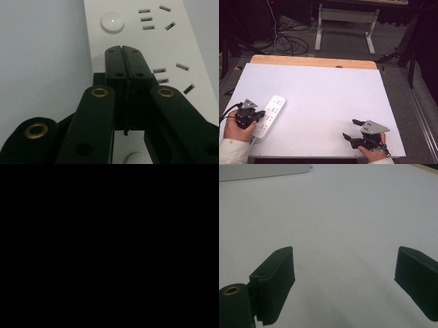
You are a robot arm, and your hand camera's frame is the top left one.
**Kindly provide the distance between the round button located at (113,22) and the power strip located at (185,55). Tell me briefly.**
I get 5.0 cm.

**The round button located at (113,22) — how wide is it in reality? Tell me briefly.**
I'd say 1.4 cm.

